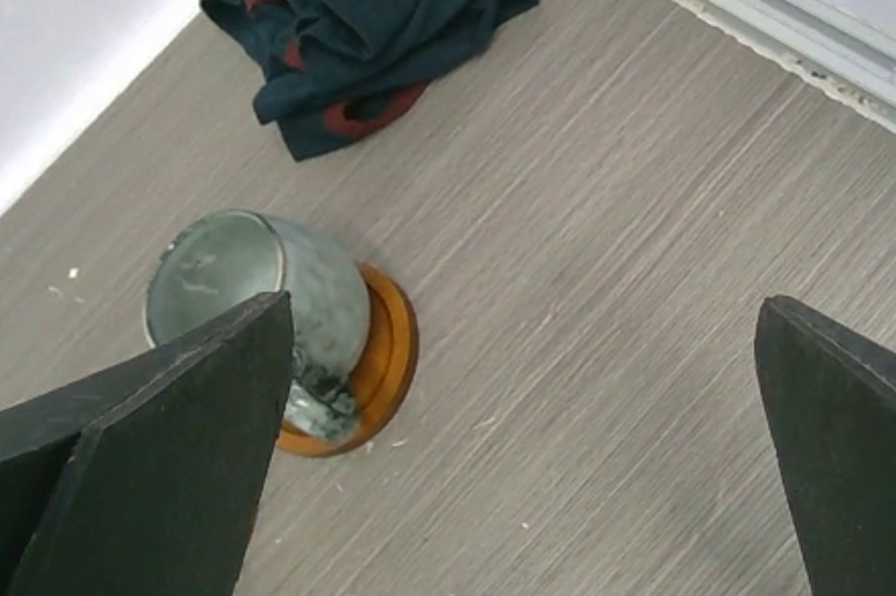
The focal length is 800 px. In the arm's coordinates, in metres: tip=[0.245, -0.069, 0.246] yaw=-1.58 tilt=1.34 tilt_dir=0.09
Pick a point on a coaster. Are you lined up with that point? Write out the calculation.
Coaster: at (384, 376)
Spot straight below the gripper: (728, 478)
Gap right in the image ≈ -0.169 m
Gap up in the image ≈ 0.056 m
Image right, in the arm's axes = (cos(yaw), sin(yaw)) = (cos(-1.58), sin(-1.58)) = (-0.009, -1.000)
Image up, in the arm's axes = (-sin(yaw), cos(yaw)) = (1.000, -0.009)
Move = gap right × image right + gap up × image up = -0.169 × (-0.009, -1.000) + 0.056 × (1.000, -0.009) = (0.058, 0.168) m
Goal = tip + move = (0.245, -0.069) + (0.058, 0.168) = (0.303, 0.099) m
Distance to move = √(0.058² + 0.168²) = 0.178 m
Lined up (within 0.02 m)? 0.178 ≥ 0.02, so no
